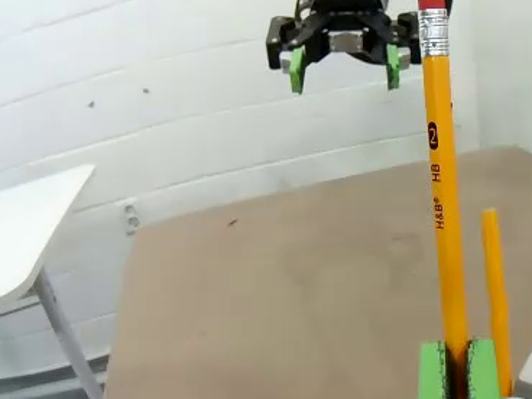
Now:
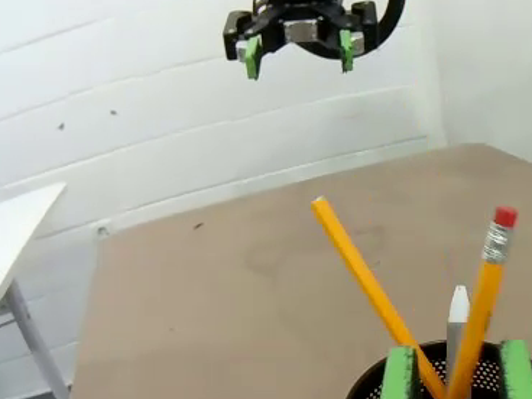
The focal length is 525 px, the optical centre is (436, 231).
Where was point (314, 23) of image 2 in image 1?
[359, 35]
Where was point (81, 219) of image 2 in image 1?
[109, 196]
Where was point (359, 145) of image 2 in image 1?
[391, 132]
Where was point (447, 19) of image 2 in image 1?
[484, 10]
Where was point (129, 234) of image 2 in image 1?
[161, 227]
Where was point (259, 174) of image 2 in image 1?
[289, 157]
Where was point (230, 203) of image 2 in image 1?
[263, 199]
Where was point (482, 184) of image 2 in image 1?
[517, 193]
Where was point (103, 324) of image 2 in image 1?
[135, 324]
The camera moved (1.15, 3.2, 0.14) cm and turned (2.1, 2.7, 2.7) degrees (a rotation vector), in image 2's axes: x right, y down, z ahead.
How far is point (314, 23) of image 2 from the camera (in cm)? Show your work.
Match in image 1: (359, 35)
Lens distortion: too large to triangulate
Depth by eye ~ 43.2 cm
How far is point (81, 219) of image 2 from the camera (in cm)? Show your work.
Match in image 1: (109, 196)
Lens distortion: too large to triangulate
Depth by eye ~ 138.5 cm
